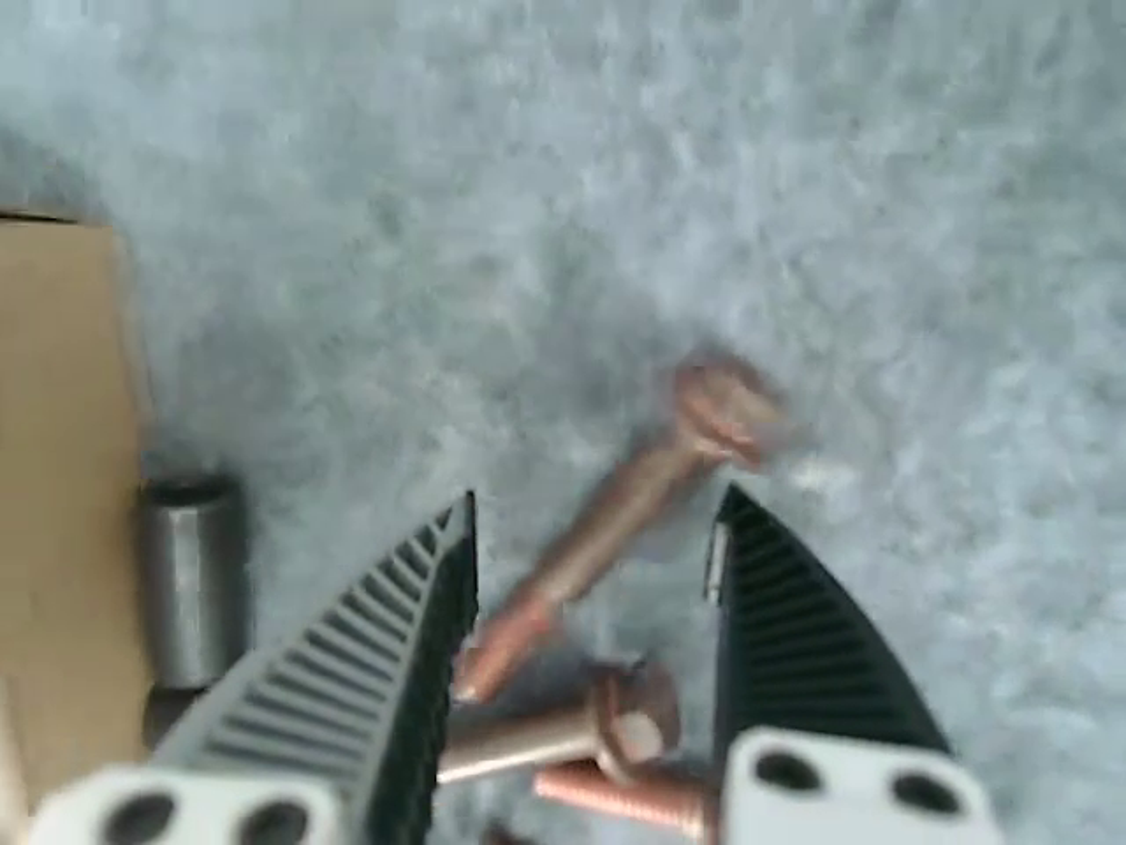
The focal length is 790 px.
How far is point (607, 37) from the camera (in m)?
0.112
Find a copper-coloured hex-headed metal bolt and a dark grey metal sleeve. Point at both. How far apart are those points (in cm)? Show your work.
Copper-coloured hex-headed metal bolt: at (729, 421), depth ≈ 11.9 cm
Dark grey metal sleeve: at (194, 546), depth ≈ 13.8 cm
Offset in the image plane ≈ 9.2 cm
Depth offset = 13.8 - 11.9 = 1.9 cm
Total distance = sqrt(offset in the image plane^2 + depth offset^2) = sqrt(9.2^2 + 1.9^2) = 9.4 cm
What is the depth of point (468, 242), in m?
0.124
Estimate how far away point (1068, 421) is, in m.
0.109
